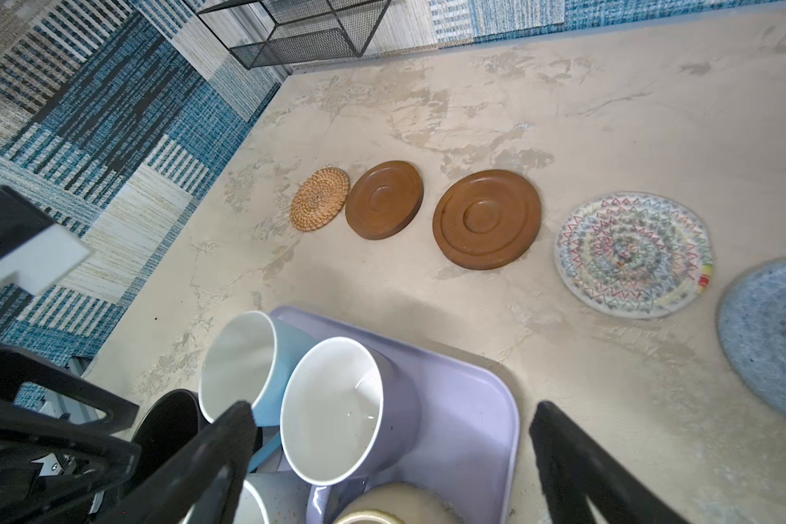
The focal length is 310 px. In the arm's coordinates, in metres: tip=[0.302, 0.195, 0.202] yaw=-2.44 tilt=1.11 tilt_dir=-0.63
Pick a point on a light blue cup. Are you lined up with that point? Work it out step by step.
Light blue cup: at (257, 349)
Going straight down, the gripper lands at: (492, 446)
Offset right in the picture ≈ -0.192 m
Offset up in the picture ≈ 0.075 m
Picture right, in the arm's axes = (cos(yaw), sin(yaw)) = (cos(-2.44), sin(-2.44)) = (-0.764, -0.645)
Picture up, in the arm's axes = (-sin(yaw), cos(yaw)) = (0.645, -0.764)
Move = offset right · picture right + offset up · picture up = -0.192 · (-0.764, -0.645) + 0.075 · (0.645, -0.764) = (0.195, 0.067) m
Goal = tip + move = (0.302, 0.195) + (0.195, 0.067) = (0.497, 0.262) m
Distance to move = √(0.195² + 0.067²) = 0.206 m
Lined up (within 0.02 m)? 0.206 ≥ 0.02, so no
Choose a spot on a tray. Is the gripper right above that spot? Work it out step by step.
Tray: at (459, 460)
Going straight down, the gripper lands at: (492, 446)
Offset right in the picture ≈ -0.028 m
Offset up in the picture ≈ -0.008 m
Picture right, in the arm's axes = (cos(yaw), sin(yaw)) = (cos(-2.44), sin(-2.44)) = (-0.764, -0.645)
Picture up, in the arm's axes = (-sin(yaw), cos(yaw)) = (0.645, -0.764)
Move = offset right · picture right + offset up · picture up = -0.028 · (-0.764, -0.645) + (-0.008) · (0.645, -0.764) = (0.016, 0.024) m
Goal = tip + move = (0.302, 0.195) + (0.016, 0.024) = (0.318, 0.219) m
Distance to move = √(0.016² + 0.024²) = 0.029 m
Lined up (within 0.02 m)? 0.029 ≥ 0.02, so no
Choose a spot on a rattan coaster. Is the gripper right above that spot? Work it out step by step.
Rattan coaster: at (320, 196)
Going straight down, the gripper lands at: (492, 446)
Offset right in the picture ≈ -0.195 m
Offset up in the picture ≈ 0.305 m
Picture right, in the arm's axes = (cos(yaw), sin(yaw)) = (cos(-2.44), sin(-2.44)) = (-0.764, -0.645)
Picture up, in the arm's axes = (-sin(yaw), cos(yaw)) = (0.645, -0.764)
Move = offset right · picture right + offset up · picture up = -0.195 · (-0.764, -0.645) + 0.305 · (0.645, -0.764) = (0.346, -0.107) m
Goal = tip + move = (0.302, 0.195) + (0.346, -0.107) = (0.648, 0.088) m
Distance to move = √(0.346² + (-0.107)²) = 0.362 m
Lined up (within 0.02 m)? 0.362 ≥ 0.02, so no
